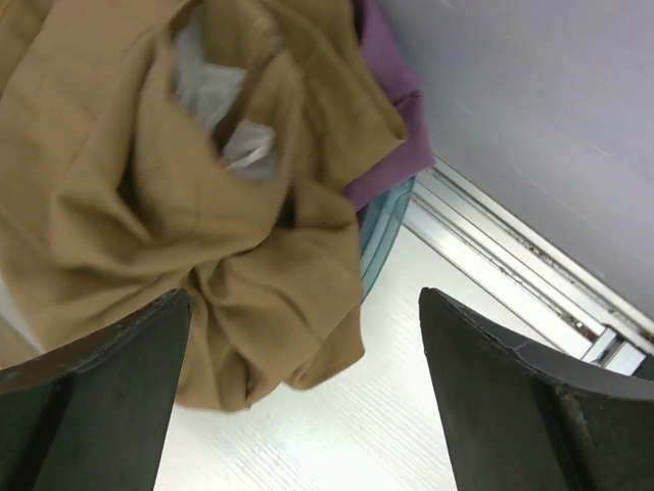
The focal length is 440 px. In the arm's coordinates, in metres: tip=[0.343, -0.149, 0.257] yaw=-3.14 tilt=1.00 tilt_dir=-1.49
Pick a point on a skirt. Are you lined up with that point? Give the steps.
Skirt: at (132, 194)
Where the gripper would land, going straight down: (328, 296)
Offset right in the image ≈ -0.124 m
Offset up in the image ≈ 0.064 m
Image right, in the arm's axes = (cos(yaw), sin(yaw)) = (cos(-3.14), sin(-3.14)) = (-1.000, -0.002)
Image up, in the arm's axes = (-sin(yaw), cos(yaw)) = (0.002, -1.000)
Move = offset right * image right + offset up * image up = -0.124 * (-1.000, -0.002) + 0.064 * (0.002, -1.000) = (0.124, -0.064) m
New position = tip + move = (0.343, -0.149) + (0.124, -0.064) = (0.467, -0.213) m
Distance to move = sqrt(0.124^2 + (-0.064)^2) = 0.140 m
Lined up (within 0.02 m)? 0.140 >= 0.02, so no
